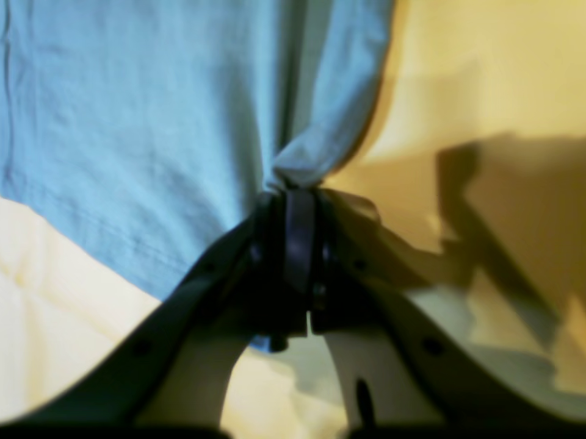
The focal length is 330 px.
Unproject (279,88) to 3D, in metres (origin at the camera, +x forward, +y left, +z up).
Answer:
(0.115, 0.005, 0.046)

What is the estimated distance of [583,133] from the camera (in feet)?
0.267

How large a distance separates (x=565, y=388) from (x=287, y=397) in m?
0.098

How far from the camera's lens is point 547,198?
8.8 centimetres

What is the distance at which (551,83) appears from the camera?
8.2 cm

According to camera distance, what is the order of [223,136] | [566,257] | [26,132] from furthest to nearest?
[26,132] → [223,136] → [566,257]

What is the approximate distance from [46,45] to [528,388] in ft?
0.793

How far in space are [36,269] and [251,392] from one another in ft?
0.556

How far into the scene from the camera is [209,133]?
0.131m

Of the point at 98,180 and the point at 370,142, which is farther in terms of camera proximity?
the point at 98,180

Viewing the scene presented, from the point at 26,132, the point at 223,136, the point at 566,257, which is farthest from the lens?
the point at 26,132

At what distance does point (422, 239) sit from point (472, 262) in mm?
16

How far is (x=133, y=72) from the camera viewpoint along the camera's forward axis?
5.50 inches

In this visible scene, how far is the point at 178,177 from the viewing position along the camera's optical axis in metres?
0.143

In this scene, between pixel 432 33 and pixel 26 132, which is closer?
pixel 432 33

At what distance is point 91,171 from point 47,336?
0.464ft

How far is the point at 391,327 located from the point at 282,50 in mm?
93

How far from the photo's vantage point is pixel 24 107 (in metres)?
0.177

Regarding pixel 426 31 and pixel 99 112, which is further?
pixel 99 112

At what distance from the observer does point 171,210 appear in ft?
0.485

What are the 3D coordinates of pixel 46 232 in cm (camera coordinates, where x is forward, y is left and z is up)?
(19.9, 15.1, -0.8)

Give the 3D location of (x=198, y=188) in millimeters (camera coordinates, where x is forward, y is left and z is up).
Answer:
(141, 40, 13)

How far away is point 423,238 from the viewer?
10.6 cm
